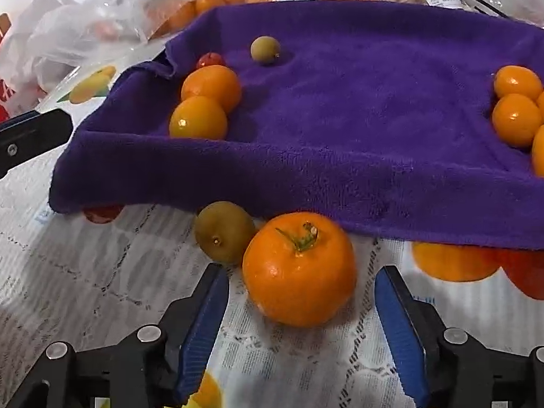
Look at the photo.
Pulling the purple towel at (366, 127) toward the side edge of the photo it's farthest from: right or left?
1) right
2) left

2

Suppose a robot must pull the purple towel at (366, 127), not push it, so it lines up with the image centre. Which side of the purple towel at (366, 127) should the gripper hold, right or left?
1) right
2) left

2

